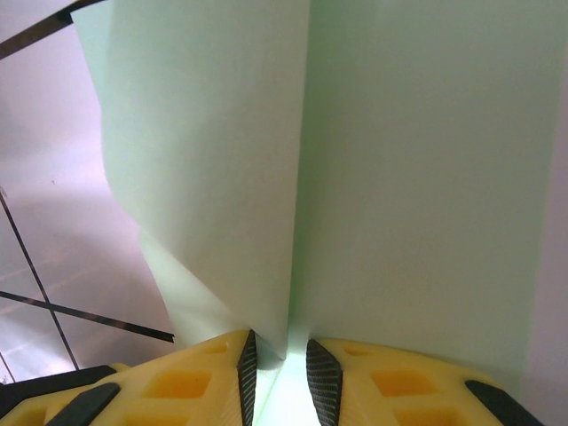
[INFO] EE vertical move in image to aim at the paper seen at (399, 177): Up.
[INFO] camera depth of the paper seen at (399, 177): 6.1 cm.
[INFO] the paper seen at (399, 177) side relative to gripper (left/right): Right.
